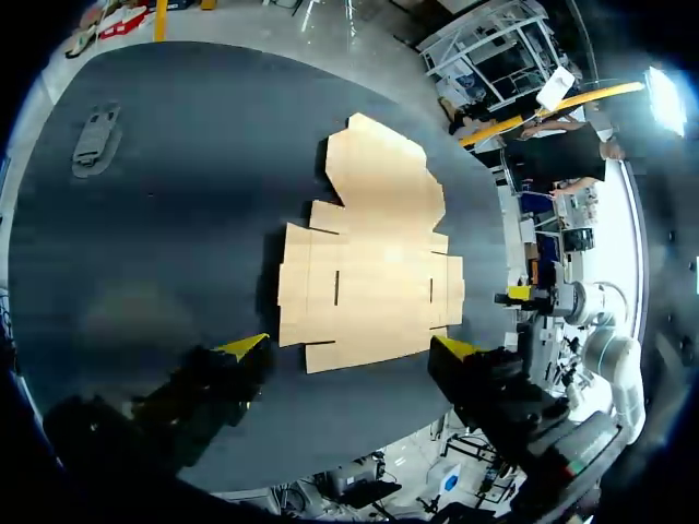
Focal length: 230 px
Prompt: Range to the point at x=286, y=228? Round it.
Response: 26 cm or so.

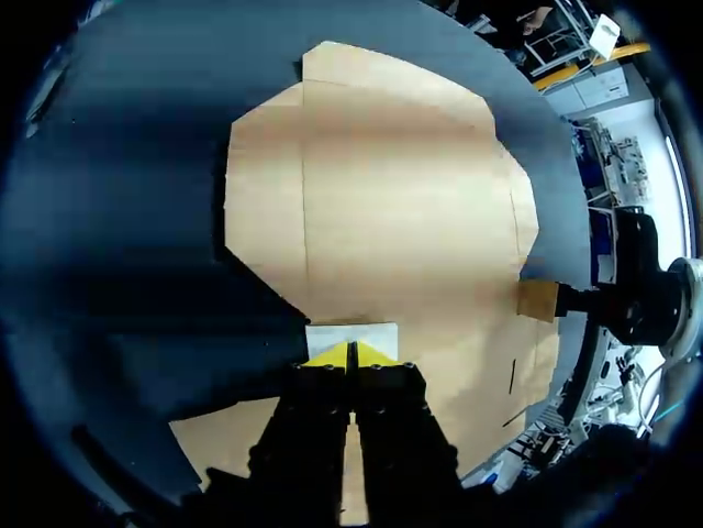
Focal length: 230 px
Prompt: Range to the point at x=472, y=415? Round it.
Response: 16 cm or so.

